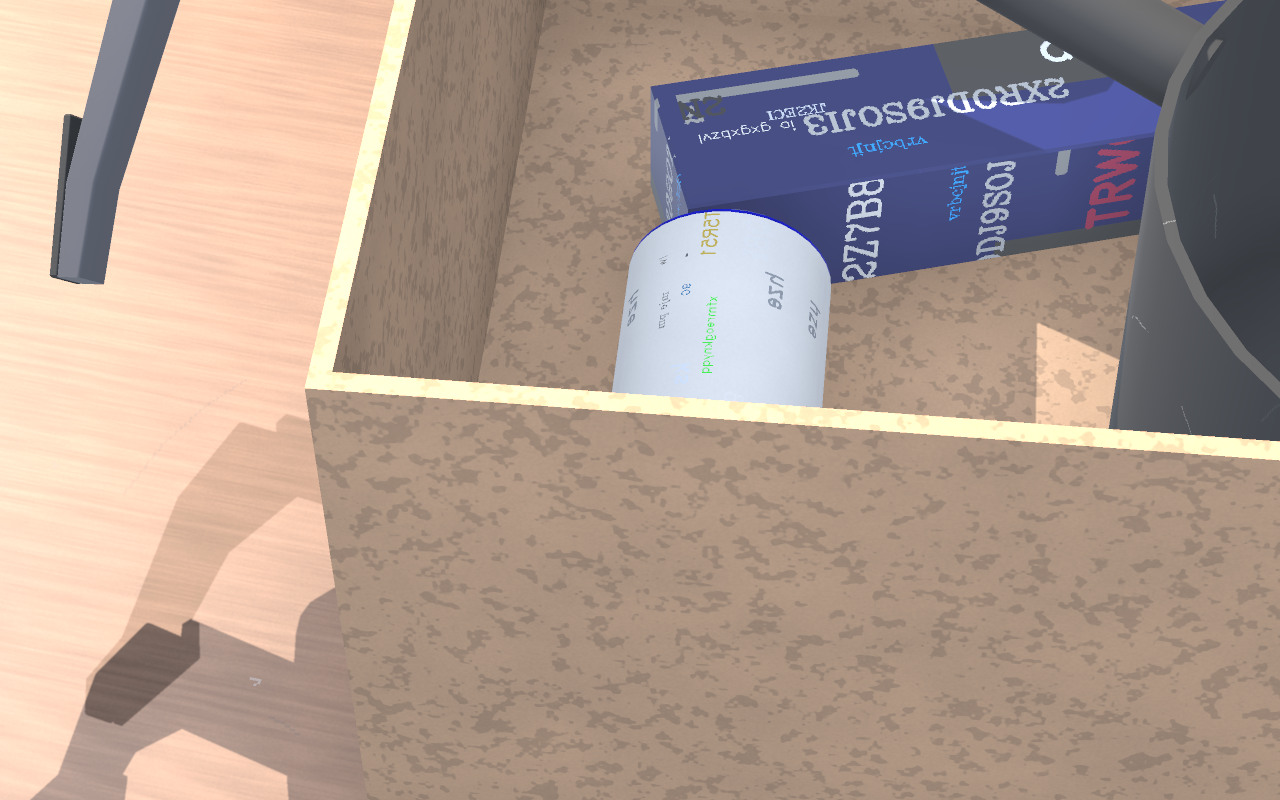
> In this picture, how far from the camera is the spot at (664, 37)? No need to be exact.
82cm
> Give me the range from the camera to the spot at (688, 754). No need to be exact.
60cm
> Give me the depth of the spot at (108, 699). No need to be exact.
68cm
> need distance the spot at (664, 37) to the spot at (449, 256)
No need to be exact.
18cm
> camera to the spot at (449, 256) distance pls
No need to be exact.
66cm
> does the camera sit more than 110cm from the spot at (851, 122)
No
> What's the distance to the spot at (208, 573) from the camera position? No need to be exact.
70cm
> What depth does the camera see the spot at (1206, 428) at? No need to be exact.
62cm
